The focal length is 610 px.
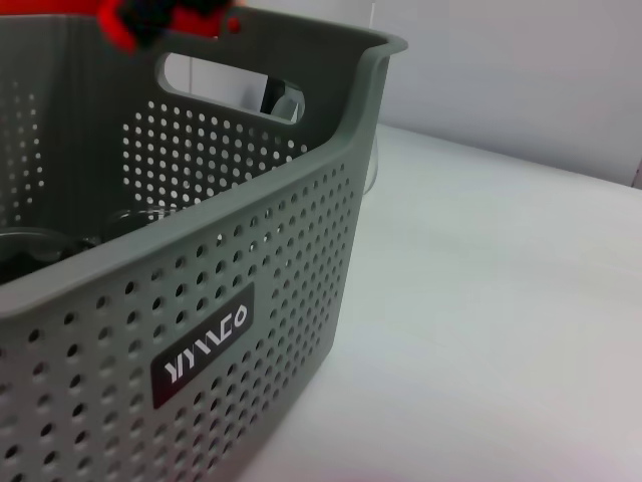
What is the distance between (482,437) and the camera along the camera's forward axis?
13.29 inches

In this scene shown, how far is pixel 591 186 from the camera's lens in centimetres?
75.9

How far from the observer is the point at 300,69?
36.6 centimetres

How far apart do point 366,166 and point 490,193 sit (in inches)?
15.90

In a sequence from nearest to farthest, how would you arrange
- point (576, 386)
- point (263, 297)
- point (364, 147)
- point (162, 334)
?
point (162, 334), point (263, 297), point (364, 147), point (576, 386)

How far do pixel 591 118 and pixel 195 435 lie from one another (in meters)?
0.738

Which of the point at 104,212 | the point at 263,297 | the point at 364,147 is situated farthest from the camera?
the point at 104,212

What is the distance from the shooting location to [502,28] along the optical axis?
803mm

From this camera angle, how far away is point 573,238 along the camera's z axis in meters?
0.605

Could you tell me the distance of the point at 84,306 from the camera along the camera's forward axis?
0.160 m

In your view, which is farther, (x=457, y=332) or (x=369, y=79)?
(x=457, y=332)

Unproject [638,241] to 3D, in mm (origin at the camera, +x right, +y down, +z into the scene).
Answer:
(325, -4, 619)

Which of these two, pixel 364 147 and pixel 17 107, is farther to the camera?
pixel 17 107

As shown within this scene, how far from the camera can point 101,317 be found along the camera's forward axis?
16.7 cm

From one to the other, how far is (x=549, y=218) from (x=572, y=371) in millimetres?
279

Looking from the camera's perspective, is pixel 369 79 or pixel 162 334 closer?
pixel 162 334

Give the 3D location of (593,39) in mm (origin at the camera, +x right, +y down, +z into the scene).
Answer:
(346, -255, 766)

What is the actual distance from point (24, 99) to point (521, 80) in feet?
2.082

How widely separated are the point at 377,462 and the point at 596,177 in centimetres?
65.1

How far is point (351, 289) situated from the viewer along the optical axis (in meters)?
0.465

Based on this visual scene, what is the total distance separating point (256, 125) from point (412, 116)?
542 mm

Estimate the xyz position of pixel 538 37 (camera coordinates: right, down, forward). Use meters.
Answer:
(0.287, -0.266, 0.790)

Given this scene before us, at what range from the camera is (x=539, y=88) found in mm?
813
